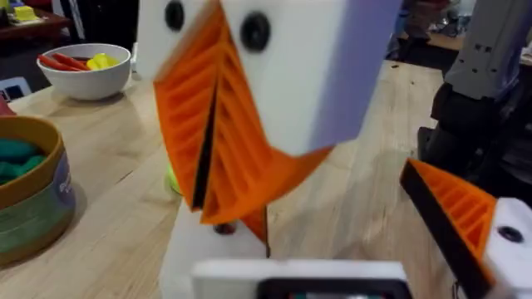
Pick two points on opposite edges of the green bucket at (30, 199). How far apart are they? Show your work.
True span ≈ 14.4 cm
Edges: (37, 118), (37, 252)
Span in pixels = 252 - 118 = 134 px
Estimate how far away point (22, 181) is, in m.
0.26
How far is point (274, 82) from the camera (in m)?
0.09
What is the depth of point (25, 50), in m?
1.35
